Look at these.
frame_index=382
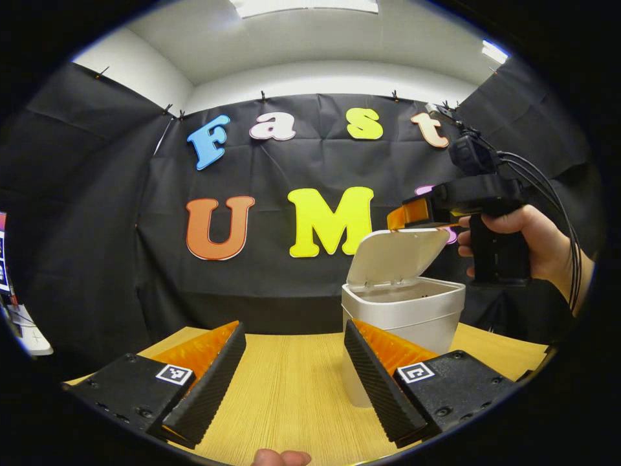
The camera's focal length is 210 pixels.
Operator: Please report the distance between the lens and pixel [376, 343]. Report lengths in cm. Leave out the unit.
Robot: 10.7
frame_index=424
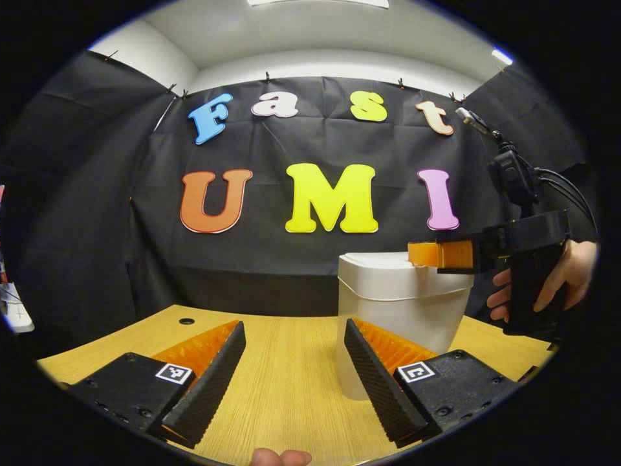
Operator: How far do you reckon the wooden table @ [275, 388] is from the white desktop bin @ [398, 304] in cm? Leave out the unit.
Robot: 26.6
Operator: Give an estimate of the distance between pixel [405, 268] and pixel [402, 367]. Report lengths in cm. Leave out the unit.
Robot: 15.7
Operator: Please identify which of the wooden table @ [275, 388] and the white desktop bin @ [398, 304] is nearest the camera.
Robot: white desktop bin
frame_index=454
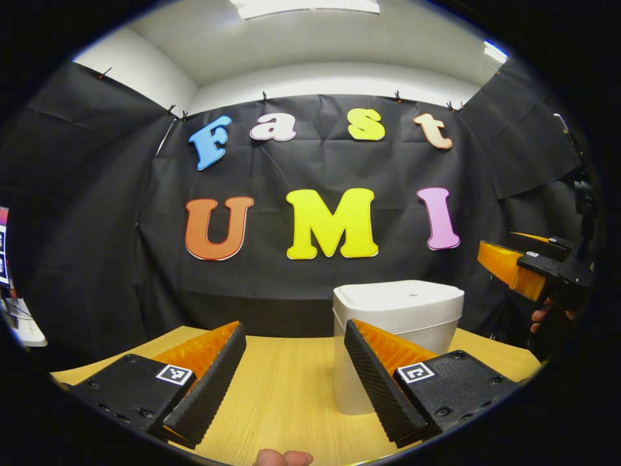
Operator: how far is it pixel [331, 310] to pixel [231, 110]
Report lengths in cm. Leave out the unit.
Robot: 116.0
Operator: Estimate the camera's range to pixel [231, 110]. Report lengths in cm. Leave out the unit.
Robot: 84.9
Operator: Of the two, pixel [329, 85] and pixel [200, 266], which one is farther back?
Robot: pixel [329, 85]
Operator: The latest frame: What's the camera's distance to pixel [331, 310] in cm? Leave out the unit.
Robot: 67.7
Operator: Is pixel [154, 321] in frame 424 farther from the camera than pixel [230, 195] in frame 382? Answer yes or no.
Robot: No.
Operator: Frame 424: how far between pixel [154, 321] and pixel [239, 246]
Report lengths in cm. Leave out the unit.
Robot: 41.6
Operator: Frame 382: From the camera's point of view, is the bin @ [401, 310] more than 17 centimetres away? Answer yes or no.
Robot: Yes.
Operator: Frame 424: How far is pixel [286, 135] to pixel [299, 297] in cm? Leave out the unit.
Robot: 70.9
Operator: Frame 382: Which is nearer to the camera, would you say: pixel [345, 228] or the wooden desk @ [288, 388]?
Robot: wooden desk @ [288, 388]
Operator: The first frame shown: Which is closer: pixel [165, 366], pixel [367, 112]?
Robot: pixel [165, 366]
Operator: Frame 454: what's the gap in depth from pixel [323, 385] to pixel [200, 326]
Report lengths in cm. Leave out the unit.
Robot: 31.5
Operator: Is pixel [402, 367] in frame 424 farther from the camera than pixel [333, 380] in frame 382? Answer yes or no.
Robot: No.
